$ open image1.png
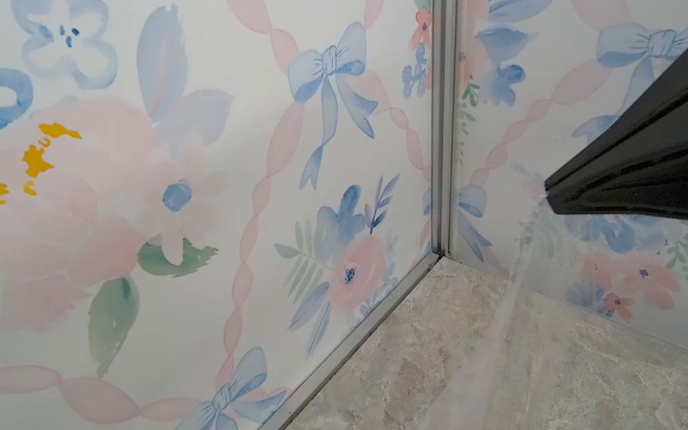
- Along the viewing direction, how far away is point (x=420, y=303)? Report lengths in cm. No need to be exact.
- Approx. 76 centimetres.
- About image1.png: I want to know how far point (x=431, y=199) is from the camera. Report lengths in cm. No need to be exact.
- Approx. 86 centimetres.
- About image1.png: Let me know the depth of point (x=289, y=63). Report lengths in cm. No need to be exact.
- Approx. 51 centimetres.
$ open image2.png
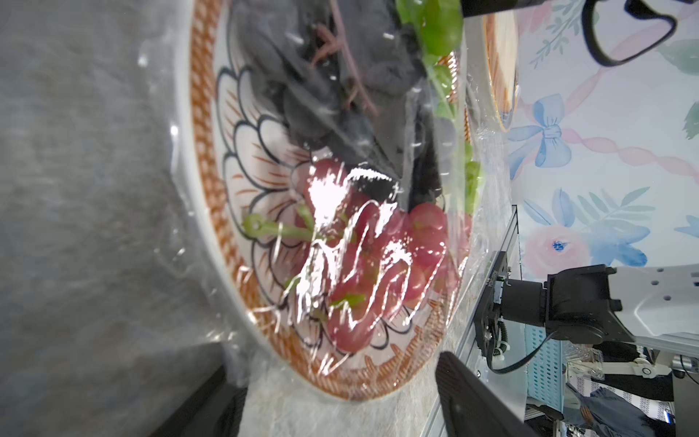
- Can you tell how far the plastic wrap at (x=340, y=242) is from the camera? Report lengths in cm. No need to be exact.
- Approx. 10 centimetres.
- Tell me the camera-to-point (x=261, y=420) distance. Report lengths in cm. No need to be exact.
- Approx. 10 centimetres.
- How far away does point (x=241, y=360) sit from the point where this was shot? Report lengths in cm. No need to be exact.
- Approx. 9 centimetres.
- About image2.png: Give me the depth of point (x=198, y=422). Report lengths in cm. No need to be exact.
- Approx. 6 centimetres.
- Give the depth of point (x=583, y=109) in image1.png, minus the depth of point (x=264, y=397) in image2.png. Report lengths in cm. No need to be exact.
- 55 centimetres.
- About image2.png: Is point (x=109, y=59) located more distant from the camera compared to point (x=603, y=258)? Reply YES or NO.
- NO.
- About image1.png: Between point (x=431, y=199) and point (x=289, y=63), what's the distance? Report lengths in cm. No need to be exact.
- Approx. 44 centimetres.
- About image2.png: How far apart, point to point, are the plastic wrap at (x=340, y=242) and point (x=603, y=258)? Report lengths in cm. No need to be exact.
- Approx. 75 centimetres.
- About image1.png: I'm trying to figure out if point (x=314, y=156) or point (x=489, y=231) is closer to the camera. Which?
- Point (x=314, y=156).
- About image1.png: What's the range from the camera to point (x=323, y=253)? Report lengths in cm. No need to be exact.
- Approx. 64 centimetres.
